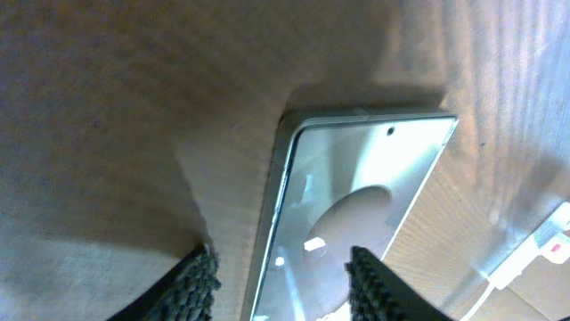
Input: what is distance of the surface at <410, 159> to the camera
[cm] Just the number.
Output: 11.5
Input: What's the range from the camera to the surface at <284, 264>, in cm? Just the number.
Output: 11.4
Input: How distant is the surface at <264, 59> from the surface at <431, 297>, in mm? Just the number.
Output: 397
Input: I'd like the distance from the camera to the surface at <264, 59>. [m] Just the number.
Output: 0.072
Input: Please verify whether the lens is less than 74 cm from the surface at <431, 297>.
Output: yes
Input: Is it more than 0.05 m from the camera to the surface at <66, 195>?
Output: yes
